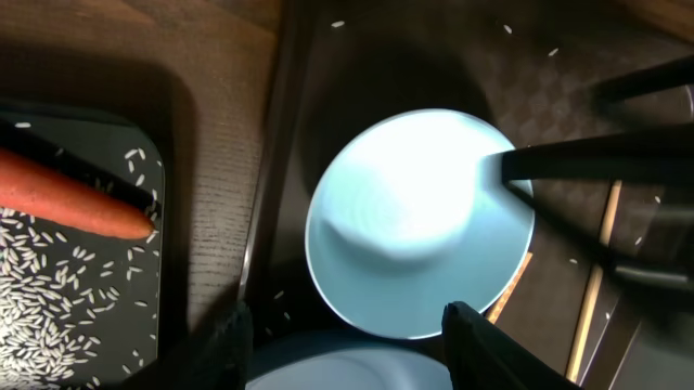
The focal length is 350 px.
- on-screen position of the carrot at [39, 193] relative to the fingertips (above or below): above
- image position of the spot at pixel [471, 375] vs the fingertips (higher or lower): lower
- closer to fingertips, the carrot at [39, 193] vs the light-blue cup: the light-blue cup
